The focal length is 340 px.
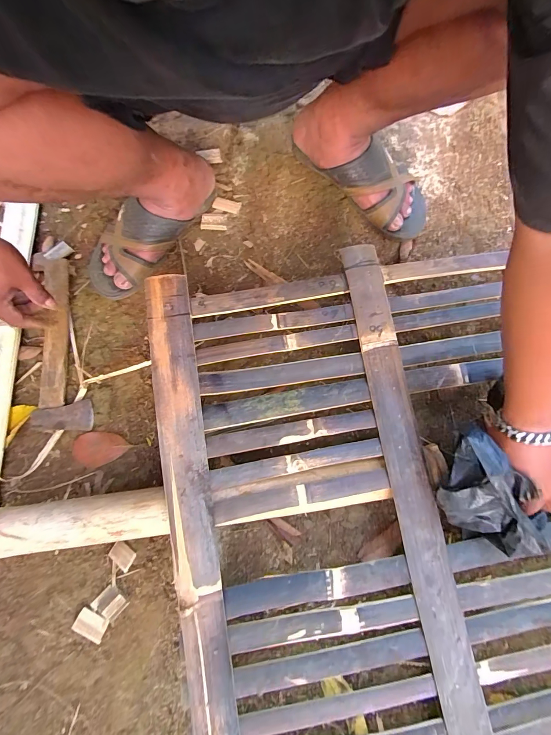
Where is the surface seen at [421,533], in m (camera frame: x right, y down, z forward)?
(0.175, 0.199, 0.405)

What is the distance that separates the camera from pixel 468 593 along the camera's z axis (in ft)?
1.332

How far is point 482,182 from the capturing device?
0.584m

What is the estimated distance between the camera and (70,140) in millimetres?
291

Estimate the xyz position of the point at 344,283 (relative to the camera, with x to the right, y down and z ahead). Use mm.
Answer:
(97, -118, 474)

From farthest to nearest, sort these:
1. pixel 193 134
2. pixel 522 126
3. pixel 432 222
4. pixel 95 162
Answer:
pixel 193 134, pixel 432 222, pixel 95 162, pixel 522 126

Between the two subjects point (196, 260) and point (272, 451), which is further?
point (196, 260)

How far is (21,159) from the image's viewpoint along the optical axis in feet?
0.896

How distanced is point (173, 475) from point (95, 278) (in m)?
0.344

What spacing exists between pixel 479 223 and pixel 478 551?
502 millimetres

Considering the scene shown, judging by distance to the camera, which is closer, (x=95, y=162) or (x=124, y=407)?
(x=95, y=162)

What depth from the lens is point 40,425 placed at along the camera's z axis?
0.493 metres

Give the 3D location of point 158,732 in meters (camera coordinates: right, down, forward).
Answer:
(-0.146, 0.454, 0.420)

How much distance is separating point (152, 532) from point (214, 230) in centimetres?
47.0

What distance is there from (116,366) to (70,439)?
5.04 inches

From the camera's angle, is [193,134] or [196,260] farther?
[193,134]

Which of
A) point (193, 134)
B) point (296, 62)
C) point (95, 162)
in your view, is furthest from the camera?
point (193, 134)

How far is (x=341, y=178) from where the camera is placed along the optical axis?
1.755ft

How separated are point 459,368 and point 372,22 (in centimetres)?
39.0

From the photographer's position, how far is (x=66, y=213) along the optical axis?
0.601 metres

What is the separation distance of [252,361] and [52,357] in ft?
1.001

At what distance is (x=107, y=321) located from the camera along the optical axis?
1.808 ft

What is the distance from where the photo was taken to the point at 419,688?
385 mm
